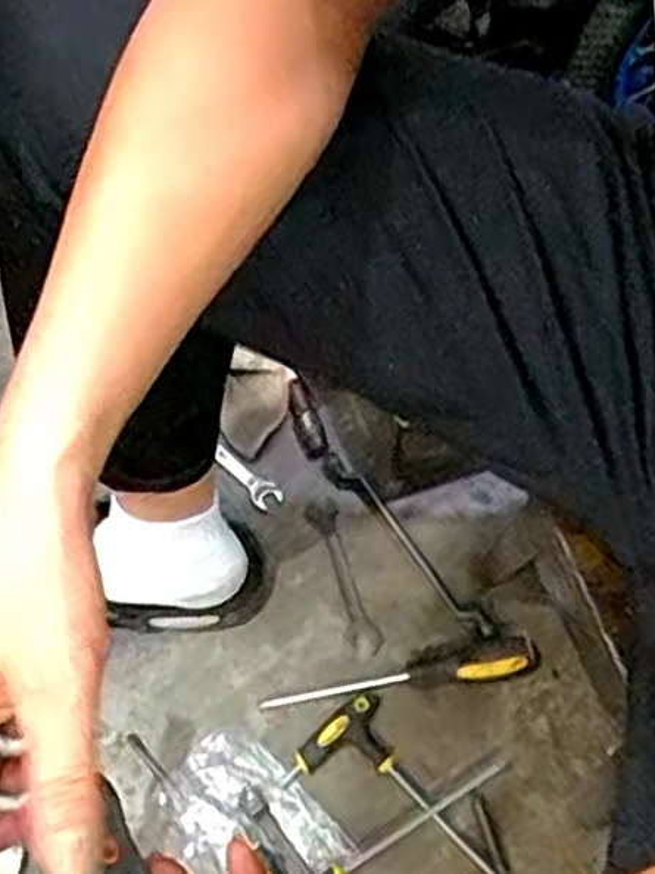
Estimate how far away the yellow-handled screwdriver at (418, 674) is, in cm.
80.0
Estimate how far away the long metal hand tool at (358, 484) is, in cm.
86.9
